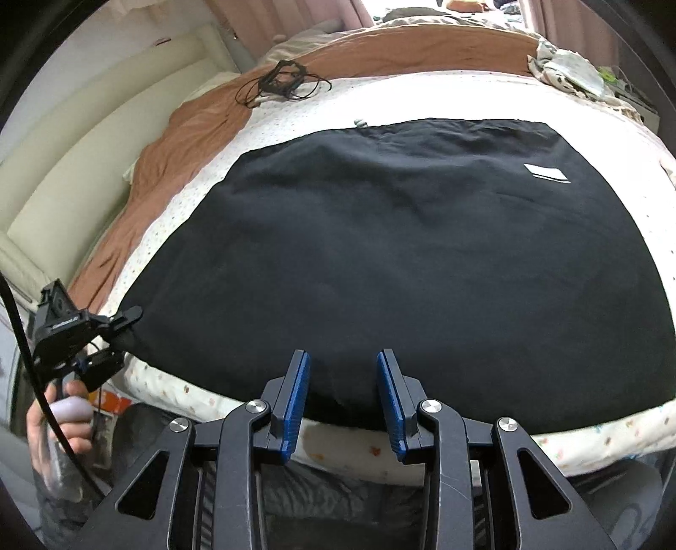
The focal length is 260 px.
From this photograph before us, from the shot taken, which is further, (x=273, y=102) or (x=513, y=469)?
(x=273, y=102)

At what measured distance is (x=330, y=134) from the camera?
11.88 inches

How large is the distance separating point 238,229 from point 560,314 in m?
0.30

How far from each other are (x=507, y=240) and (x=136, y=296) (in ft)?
1.33

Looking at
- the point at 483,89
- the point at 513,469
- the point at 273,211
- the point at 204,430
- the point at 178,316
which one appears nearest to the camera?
the point at 513,469

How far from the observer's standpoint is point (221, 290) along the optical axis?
0.719 feet

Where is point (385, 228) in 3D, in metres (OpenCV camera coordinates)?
(0.035, -0.053, 0.212)

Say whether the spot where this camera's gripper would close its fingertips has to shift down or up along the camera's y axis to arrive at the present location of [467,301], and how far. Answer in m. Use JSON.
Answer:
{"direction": "up", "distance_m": 0.030}

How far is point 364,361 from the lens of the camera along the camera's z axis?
0.513 ft

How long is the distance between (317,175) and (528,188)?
8.76 inches

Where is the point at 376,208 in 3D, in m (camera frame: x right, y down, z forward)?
(0.030, -0.074, 0.224)

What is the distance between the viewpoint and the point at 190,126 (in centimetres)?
64.8

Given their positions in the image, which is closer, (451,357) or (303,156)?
(451,357)

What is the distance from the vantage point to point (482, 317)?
0.15 metres

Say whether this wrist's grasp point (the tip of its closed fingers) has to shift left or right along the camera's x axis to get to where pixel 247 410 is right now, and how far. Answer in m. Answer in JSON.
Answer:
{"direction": "left", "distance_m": 0.033}

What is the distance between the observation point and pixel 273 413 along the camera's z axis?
0.08 meters

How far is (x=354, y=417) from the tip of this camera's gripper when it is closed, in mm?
46

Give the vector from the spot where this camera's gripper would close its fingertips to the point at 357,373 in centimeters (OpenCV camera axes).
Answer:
(0.8, 1.3, 2.5)

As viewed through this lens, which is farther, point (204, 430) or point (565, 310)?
point (565, 310)

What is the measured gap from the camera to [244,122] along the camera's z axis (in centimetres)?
64.5

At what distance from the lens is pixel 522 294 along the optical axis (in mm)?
153

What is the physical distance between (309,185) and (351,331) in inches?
6.94

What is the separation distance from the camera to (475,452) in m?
0.06

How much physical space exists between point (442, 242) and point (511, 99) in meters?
0.48

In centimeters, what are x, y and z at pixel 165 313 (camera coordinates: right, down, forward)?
(-18.0, 2.2, 22.1)

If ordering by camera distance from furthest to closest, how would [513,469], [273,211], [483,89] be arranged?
1. [483,89]
2. [273,211]
3. [513,469]

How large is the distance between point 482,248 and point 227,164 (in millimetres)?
547
